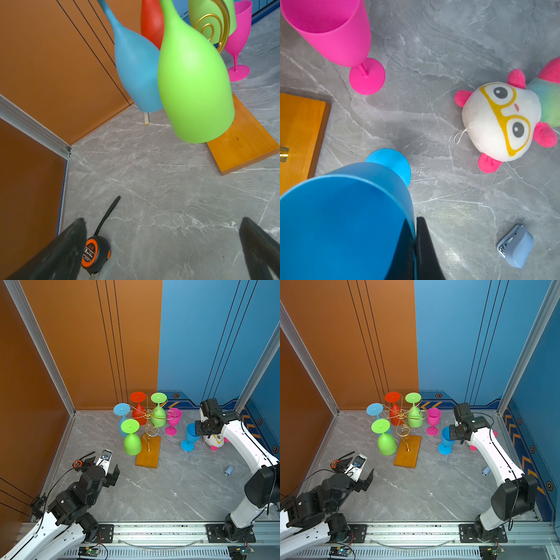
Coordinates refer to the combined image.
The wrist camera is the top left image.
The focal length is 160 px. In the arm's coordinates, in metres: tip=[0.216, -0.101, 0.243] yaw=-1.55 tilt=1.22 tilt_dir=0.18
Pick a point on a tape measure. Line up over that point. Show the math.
Tape measure: pixel (95, 252)
Spot straight below the gripper: (217, 263)
Gap right in the image: about -0.233 m
Gap up in the image: about 0.024 m
Image right, in the arm's axes = (cos(yaw), sin(yaw)) = (cos(-1.55), sin(-1.55)) = (0.021, -1.000)
Image up, in the arm's axes = (-sin(yaw), cos(yaw)) = (1.000, 0.021)
Move = gap right * image right + gap up * image up = -0.233 * (0.021, -1.000) + 0.024 * (1.000, 0.021) = (0.019, 0.234) m
Target = tip + move = (0.216, -0.101) + (0.019, 0.234) = (0.235, 0.133) m
Distance to move = sqrt(0.019^2 + 0.234^2) = 0.235 m
Lined up to begin with (within 0.02 m)? 0.235 >= 0.02, so no
